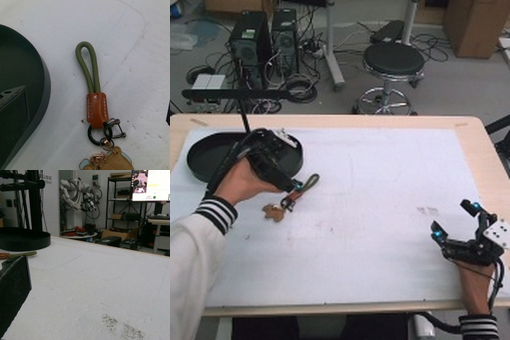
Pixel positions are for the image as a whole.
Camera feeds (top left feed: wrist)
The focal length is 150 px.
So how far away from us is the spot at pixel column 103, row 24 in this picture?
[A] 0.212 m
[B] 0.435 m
A
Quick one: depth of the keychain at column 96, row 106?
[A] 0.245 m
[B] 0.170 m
B
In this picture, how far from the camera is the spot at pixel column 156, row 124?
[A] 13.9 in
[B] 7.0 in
B
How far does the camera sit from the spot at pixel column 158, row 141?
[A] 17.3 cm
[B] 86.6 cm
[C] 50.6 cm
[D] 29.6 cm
A
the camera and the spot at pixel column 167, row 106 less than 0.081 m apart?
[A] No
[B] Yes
A
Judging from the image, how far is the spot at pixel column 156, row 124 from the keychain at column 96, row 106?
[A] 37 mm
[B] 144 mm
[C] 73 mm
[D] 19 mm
C
